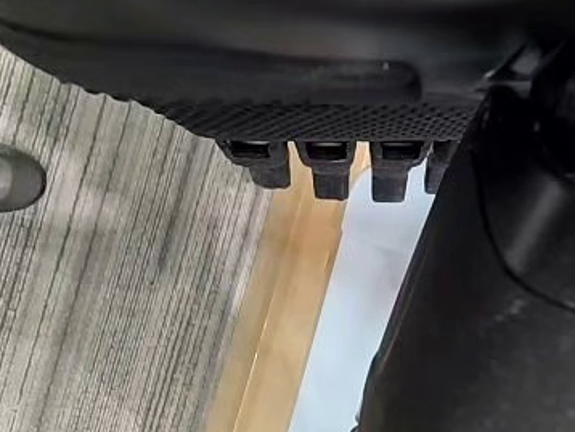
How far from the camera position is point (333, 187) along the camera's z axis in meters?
0.189

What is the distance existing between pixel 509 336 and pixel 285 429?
1.363ft

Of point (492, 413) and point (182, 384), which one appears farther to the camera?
point (182, 384)

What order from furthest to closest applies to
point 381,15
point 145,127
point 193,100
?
point 145,127 > point 193,100 > point 381,15

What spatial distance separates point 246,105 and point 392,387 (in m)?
0.060

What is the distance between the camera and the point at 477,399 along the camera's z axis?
0.062 meters

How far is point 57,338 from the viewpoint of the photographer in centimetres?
54.4

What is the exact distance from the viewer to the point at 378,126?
100 mm

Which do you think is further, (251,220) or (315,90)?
(251,220)

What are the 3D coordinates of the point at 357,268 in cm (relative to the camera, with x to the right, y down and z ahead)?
(5.8, 4.4, 39.2)

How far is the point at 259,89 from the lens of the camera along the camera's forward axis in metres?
0.066

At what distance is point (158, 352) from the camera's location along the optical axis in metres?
0.575

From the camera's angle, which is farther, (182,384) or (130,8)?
(182,384)

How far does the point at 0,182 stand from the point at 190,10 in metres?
0.500

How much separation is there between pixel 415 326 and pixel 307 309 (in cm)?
38.8

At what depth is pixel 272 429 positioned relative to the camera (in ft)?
1.487

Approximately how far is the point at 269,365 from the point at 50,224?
0.842 feet

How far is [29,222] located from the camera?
1.721 feet

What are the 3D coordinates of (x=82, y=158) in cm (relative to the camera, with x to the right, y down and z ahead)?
(-19.8, -5.7, 53.0)

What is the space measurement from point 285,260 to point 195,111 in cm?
43.5

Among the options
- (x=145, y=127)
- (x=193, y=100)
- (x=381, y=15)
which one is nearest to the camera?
(x=381, y=15)

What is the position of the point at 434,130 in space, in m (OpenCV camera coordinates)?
(0.031, -0.018, 0.099)

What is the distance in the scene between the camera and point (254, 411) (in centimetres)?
49.2
